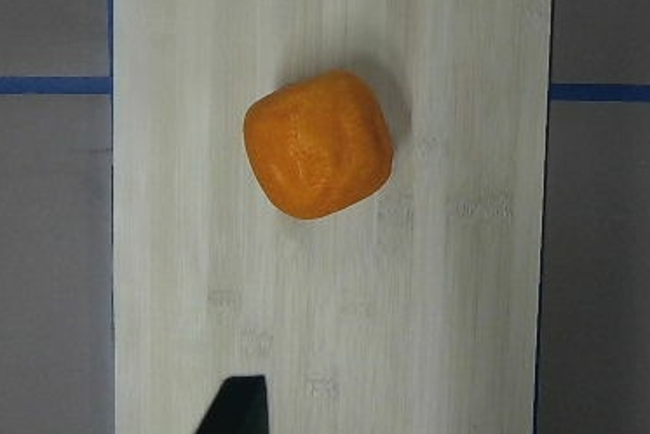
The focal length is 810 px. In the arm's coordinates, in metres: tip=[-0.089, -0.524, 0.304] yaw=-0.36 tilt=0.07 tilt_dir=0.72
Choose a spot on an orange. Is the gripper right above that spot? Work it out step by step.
Orange: at (318, 145)
Where the gripper would land: (455, 179)
Gap right in the picture ≈ -0.069 m
Gap up in the picture ≈ 0.029 m
Picture right, in the arm's axes = (cos(yaw), sin(yaw)) = (cos(-0.36), sin(-0.36)) = (0.936, -0.352)
Picture up, in the arm's axes = (-sin(yaw), cos(yaw)) = (0.352, 0.936)
Move = gap right × picture right + gap up × picture up = -0.069 × (0.936, -0.352) + 0.029 × (0.352, 0.936) = (-0.054, 0.051) m
Goal = tip + move = (-0.089, -0.524) + (-0.054, 0.051) = (-0.143, -0.473) m
Distance to move = √((-0.054)² + 0.051²) = 0.074 m
Lined up (within 0.02 m)? 0.074 ≥ 0.02, so no
